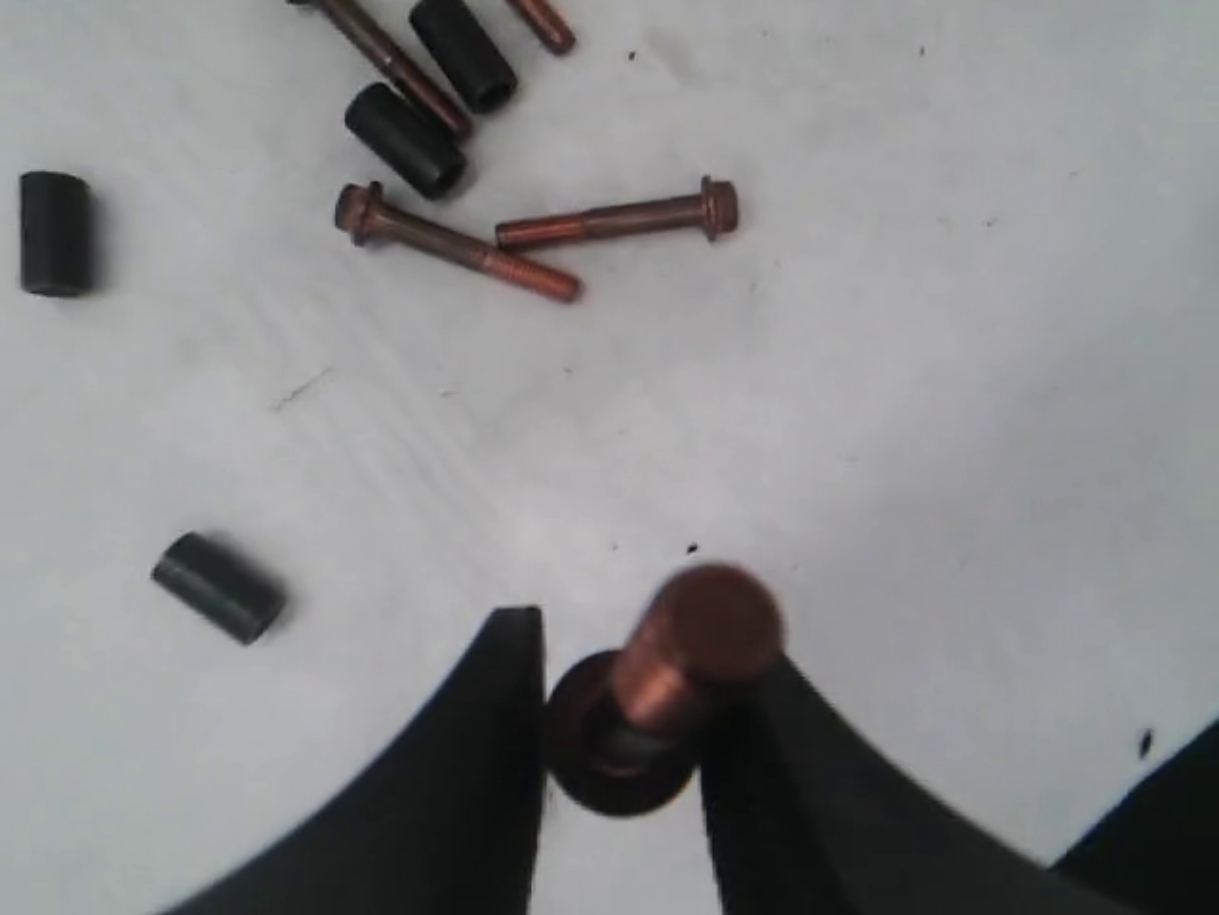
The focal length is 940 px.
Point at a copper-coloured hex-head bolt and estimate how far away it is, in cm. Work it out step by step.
Location: (713, 210)
Opposite edges: (520, 219), (738, 207)
Size in pixels = √((738 − 520)² + (219 − 207)²) = 218 px
True size ≈ 6.6 cm
Distance from the camera = focal length × true size ÷ size in pixels = 940 × 6.6 ÷ 218 = 28.5 cm
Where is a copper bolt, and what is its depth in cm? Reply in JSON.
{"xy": [553, 29], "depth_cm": 29.0}
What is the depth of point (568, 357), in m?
0.290
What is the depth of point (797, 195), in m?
0.298
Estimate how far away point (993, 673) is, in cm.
29.0
